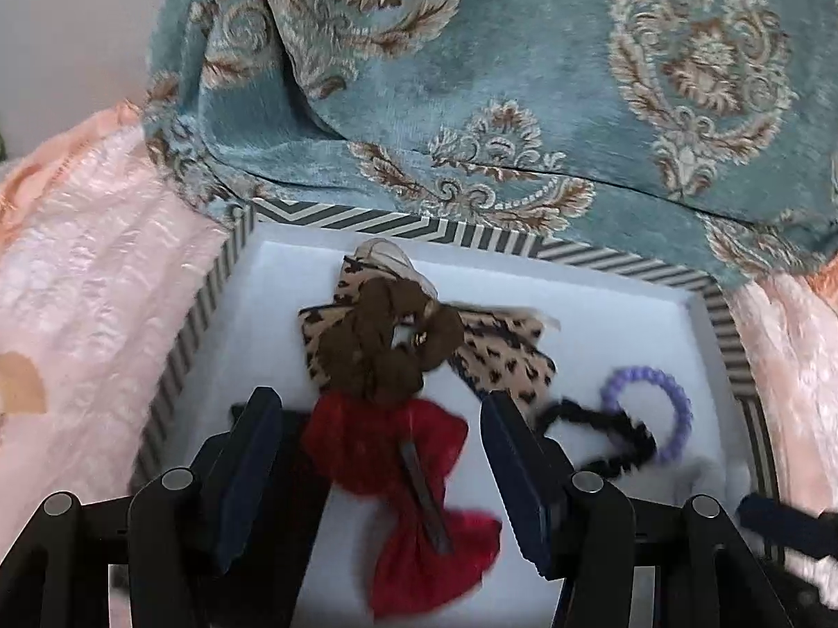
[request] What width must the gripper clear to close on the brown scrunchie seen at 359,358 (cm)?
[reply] 4.4 centimetres
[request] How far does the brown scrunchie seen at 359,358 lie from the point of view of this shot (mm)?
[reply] 184 millimetres
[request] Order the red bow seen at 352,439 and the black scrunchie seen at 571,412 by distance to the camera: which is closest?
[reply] the red bow
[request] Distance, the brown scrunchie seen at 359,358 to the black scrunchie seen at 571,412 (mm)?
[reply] 116 millimetres
